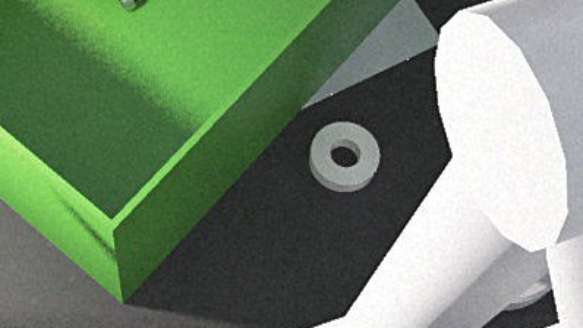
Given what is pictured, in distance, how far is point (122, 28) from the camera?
115.9 centimetres

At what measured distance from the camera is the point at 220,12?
46.46 inches

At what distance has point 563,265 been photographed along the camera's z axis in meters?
0.458

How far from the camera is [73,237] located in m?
0.967

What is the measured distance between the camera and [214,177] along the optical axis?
1.019 m

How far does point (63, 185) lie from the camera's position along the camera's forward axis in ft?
2.797
